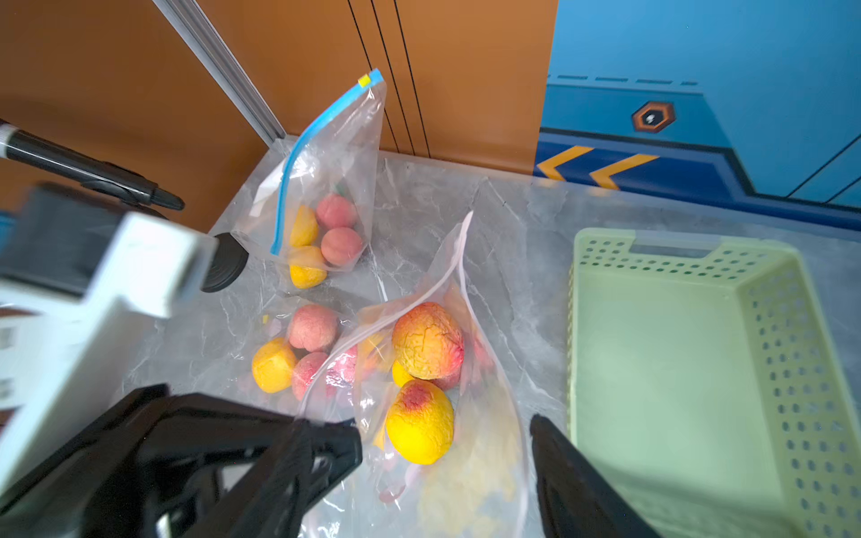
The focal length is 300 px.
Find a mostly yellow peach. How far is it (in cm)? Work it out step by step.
Location: (419, 422)
Edge pixels: (392, 405), (452, 440)
Size in pixels = √((452 − 392)² + (440 − 405)²) = 69 px
Physical size ≈ 6.2 cm
Distance = focal length × physical size ÷ size in pixels = 300 × 6.2 ÷ 69 = 27.0 cm
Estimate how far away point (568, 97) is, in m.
0.409
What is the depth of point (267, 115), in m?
0.703
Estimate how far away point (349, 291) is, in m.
0.496
